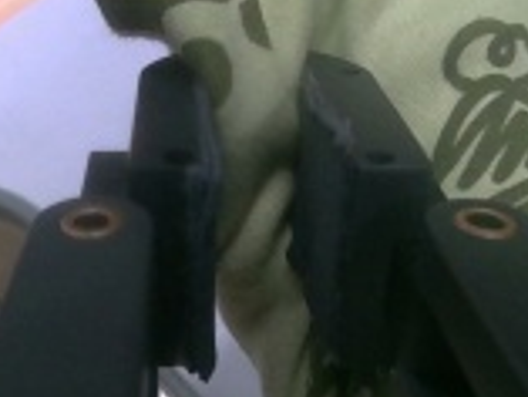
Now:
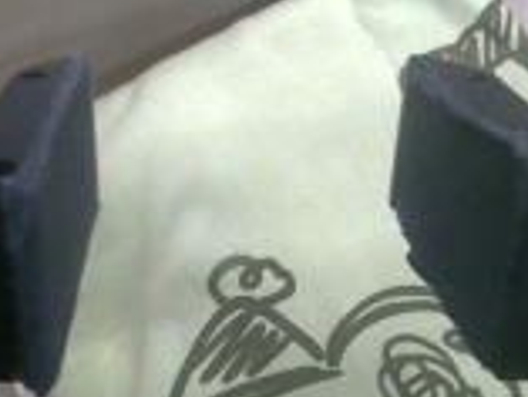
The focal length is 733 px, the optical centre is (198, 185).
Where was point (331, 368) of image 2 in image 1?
out of view
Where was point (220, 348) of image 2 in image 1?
out of view
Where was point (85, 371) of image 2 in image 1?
out of view
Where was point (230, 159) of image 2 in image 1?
out of view
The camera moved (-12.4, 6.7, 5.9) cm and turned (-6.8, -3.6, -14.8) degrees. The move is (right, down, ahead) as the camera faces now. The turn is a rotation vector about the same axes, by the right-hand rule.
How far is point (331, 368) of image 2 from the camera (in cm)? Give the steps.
Match in image 1: out of view, so can't triangulate
Depth by eye ≈ 13.3 cm
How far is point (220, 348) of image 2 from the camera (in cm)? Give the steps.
Match in image 1: out of view, so can't triangulate
Depth by eye ≈ 13.4 cm
